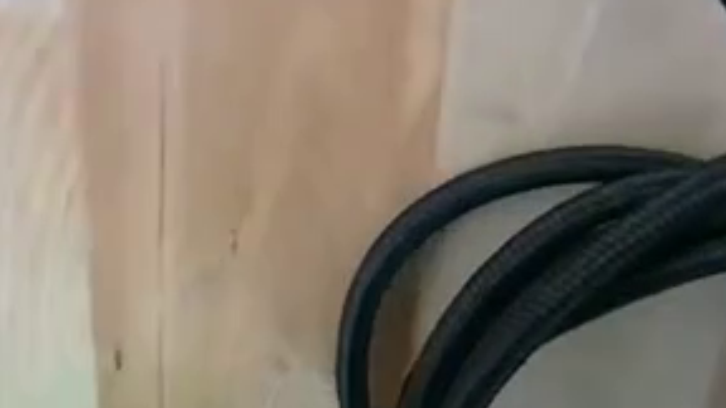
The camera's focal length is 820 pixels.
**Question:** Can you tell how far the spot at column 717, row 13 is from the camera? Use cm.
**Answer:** 9.9 cm

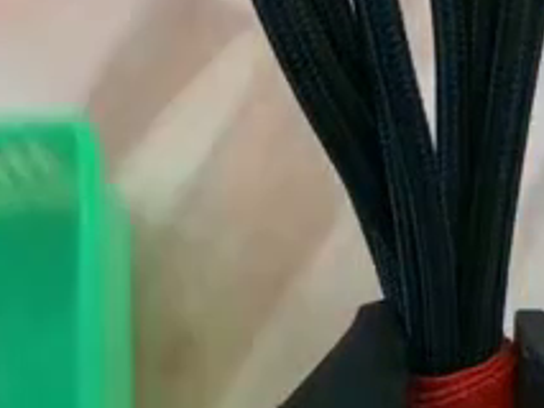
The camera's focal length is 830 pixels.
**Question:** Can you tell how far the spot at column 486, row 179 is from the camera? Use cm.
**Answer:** 9.1 cm

